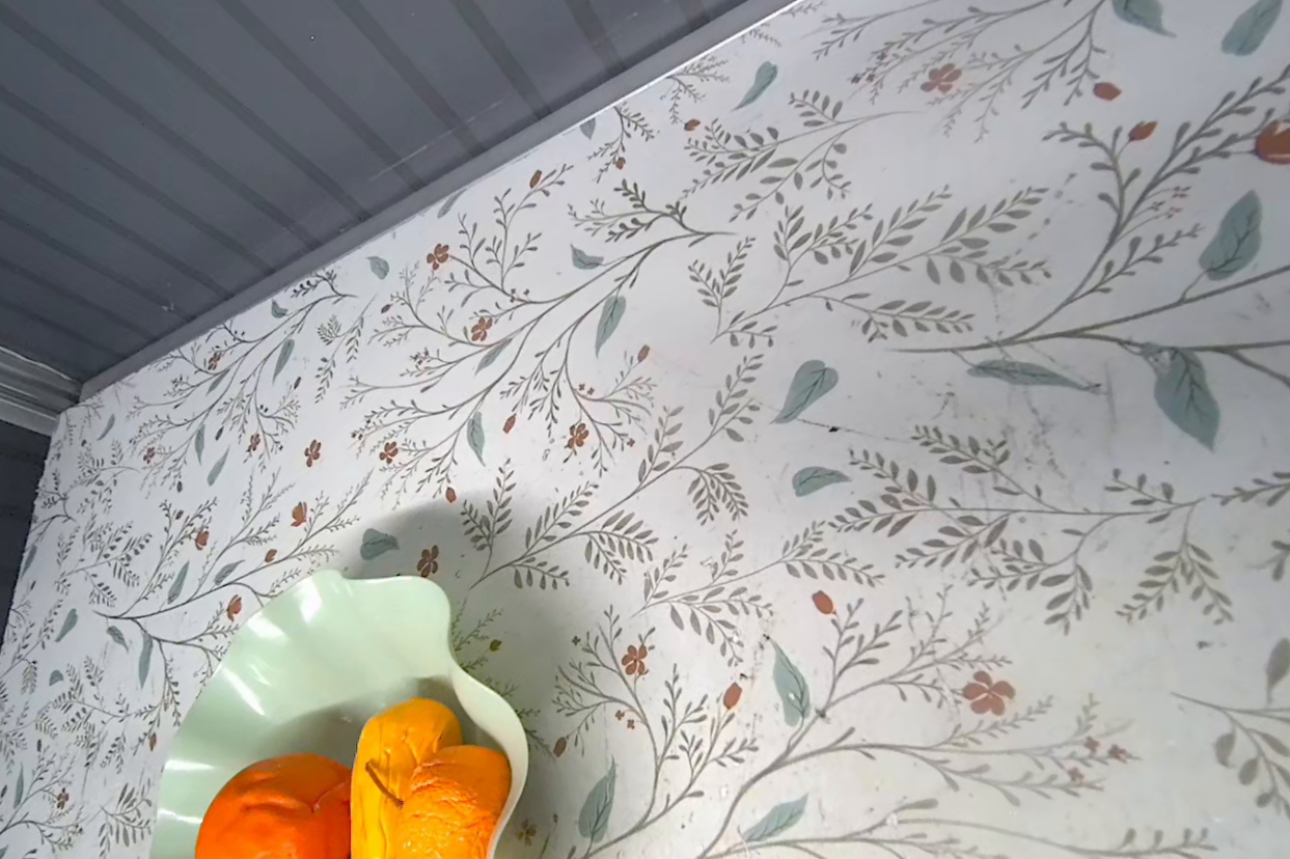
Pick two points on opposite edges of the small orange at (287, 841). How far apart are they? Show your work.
Real size ≈ 6.5 cm
Edges: (197, 836), (349, 845)
Size in pixels = sqrt((349 - 197)^2 + (845 - 836)^2) = 152 px
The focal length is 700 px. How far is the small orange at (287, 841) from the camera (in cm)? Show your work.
Depth = focal length * real size / size in pixels = 700 * 6.5 / 152 = 29.9 cm
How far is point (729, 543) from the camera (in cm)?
29.9
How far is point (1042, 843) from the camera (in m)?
0.220
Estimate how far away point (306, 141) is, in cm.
47.7
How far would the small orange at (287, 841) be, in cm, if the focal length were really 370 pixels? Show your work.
Depth = focal length * real size / size in pixels = 370 * 6.5 / 152 = 15.8 cm
